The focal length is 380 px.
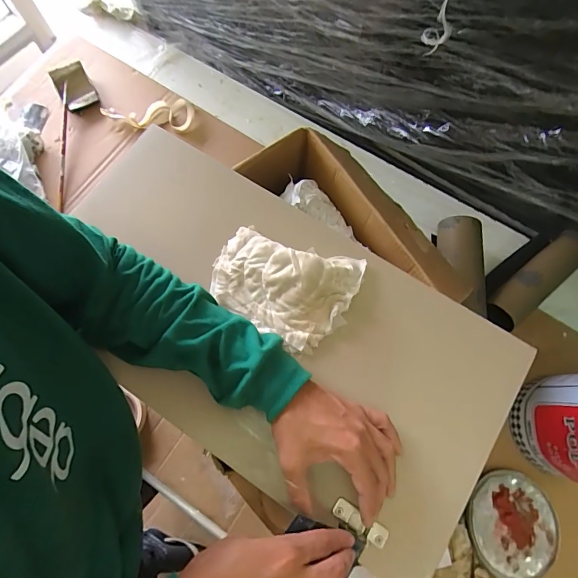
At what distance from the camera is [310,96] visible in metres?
0.849

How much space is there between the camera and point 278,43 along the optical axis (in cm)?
69.5

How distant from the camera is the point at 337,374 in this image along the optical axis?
44.2cm

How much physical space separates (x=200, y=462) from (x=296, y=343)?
12.93 inches

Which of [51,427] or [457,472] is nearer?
[51,427]

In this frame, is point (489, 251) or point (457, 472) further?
point (489, 251)

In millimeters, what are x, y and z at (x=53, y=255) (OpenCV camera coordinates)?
(-180, -26, 288)

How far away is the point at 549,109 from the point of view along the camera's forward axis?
0.519m

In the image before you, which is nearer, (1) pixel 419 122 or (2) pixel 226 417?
(2) pixel 226 417

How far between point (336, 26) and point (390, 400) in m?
0.567

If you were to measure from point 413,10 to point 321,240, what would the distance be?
0.334 m

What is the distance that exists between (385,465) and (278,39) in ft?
2.348

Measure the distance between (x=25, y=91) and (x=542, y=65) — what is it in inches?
37.92

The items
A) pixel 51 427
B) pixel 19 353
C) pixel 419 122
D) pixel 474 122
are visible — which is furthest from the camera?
pixel 419 122

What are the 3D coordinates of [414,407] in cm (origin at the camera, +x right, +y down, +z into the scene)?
(14.2, 13.3, 42.4)

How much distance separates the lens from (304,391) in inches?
15.34

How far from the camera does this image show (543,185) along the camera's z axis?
0.632 metres

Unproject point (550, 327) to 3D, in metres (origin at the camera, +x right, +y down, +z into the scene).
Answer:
(0.478, 0.070, 0.687)

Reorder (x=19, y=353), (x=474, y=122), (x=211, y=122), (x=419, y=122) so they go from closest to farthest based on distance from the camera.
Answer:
1. (x=19, y=353)
2. (x=474, y=122)
3. (x=419, y=122)
4. (x=211, y=122)

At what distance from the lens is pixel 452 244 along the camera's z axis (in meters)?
0.670

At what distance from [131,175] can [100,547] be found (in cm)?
54.7

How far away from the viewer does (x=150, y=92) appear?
2.666 ft

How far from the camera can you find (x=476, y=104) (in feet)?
1.891
